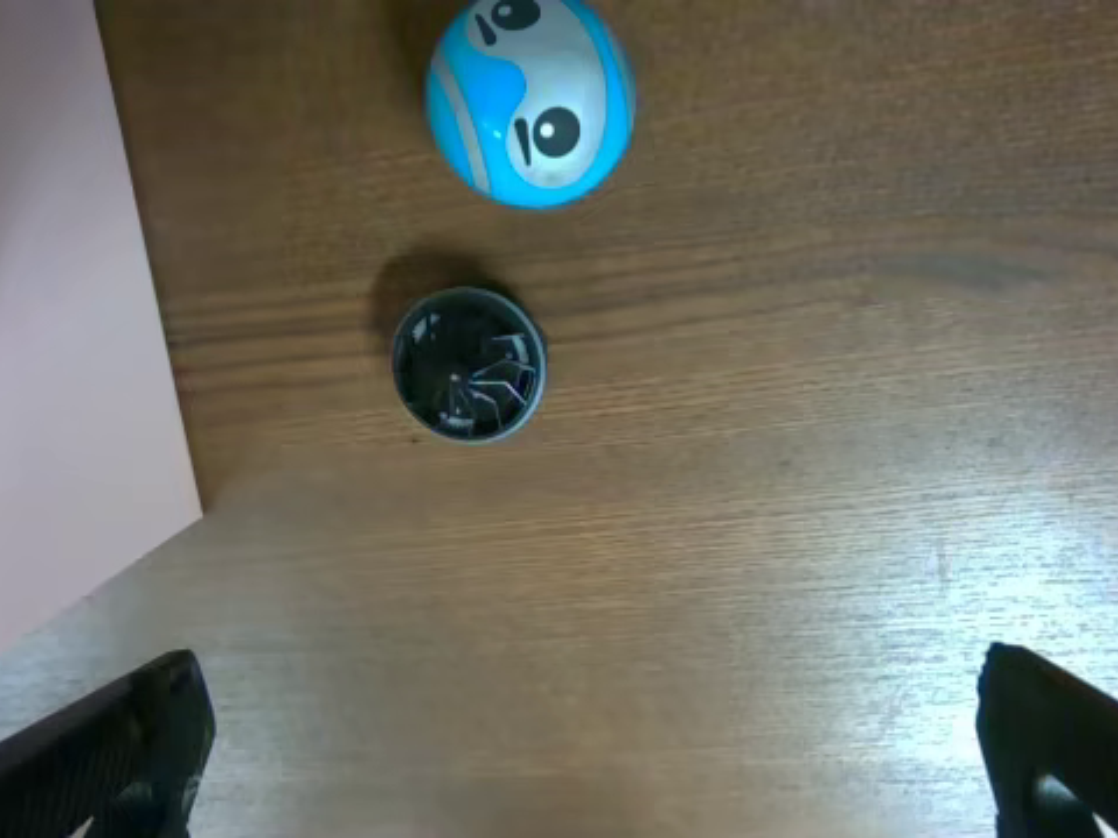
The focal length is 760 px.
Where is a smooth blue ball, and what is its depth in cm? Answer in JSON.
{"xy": [529, 96], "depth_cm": 19.3}
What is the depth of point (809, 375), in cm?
26.6
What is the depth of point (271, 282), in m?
0.273
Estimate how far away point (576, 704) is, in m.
0.306
